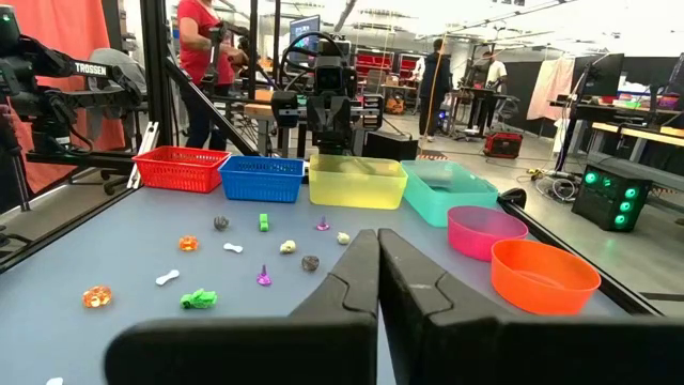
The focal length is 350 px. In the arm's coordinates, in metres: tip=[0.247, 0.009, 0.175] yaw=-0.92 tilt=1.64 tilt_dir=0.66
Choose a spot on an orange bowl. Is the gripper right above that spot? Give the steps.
Orange bowl: at (528, 281)
Going straight down, the gripper lands: below the picture
Gap right in the picture ≈ 0.211 m
Gap up in the picture ≈ 0.236 m
Picture right, in the arm's axes = (cos(yaw), sin(yaw)) = (cos(-0.92), sin(-0.92)) = (0.606, -0.796)
Picture up, in the arm's axes = (-sin(yaw), cos(yaw)) = (0.796, 0.606)
Move = gap right × picture right + gap up × picture up = 0.211 × (0.606, -0.796) + 0.236 × (0.796, 0.606) = (0.316, -0.025) m
Target = tip + move = (0.247, 0.009) + (0.316, -0.025) = (0.563, -0.016) m
Length of the move = √(0.316² + (-0.025)²) = 0.317 m
Lined up (within 0.02 m)? 0.317 ≥ 0.02, so no
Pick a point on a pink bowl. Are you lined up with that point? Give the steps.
Pink bowl: at (476, 239)
Going straight down, the gripper lands: below the picture
Gap right in the picture ≈ 0.196 m
Gap up in the picture ≈ 0.351 m
Picture right, in the arm's axes = (cos(yaw), sin(yaw)) = (cos(-0.92), sin(-0.92)) = (0.606, -0.796)
Picture up, in the arm's axes = (-sin(yaw), cos(yaw)) = (0.796, 0.606)
Move = gap right × picture right + gap up × picture up = 0.196 × (0.606, -0.796) + 0.351 × (0.796, 0.606) = (0.398, 0.057) m
Target = tip + move = (0.247, 0.009) + (0.398, 0.057) = (0.645, 0.066) m
Length of the move = √(0.398² + 0.057²) = 0.402 m
Lined up (within 0.02 m)? 0.402 ≥ 0.02, so no
